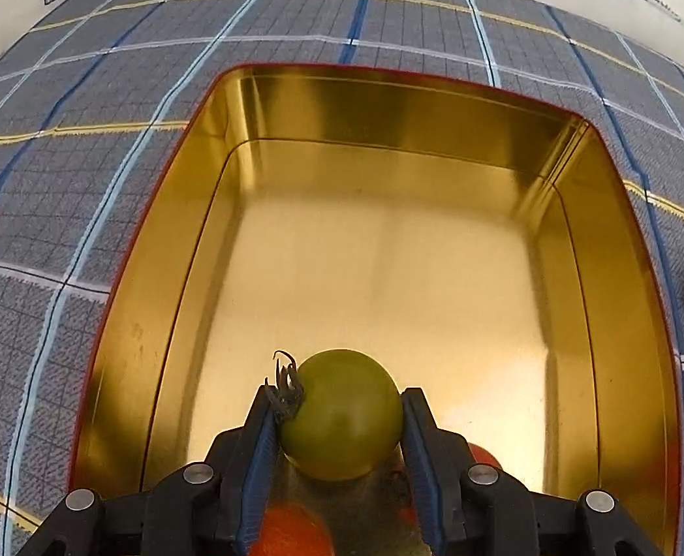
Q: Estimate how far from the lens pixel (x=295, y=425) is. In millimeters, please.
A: 99 millimetres
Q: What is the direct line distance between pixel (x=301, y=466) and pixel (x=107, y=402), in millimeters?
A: 59 millimetres
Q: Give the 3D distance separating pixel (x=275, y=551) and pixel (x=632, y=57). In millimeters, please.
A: 531 millimetres
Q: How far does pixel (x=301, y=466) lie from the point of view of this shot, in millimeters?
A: 103 millimetres
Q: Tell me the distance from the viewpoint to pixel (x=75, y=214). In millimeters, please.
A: 176 millimetres
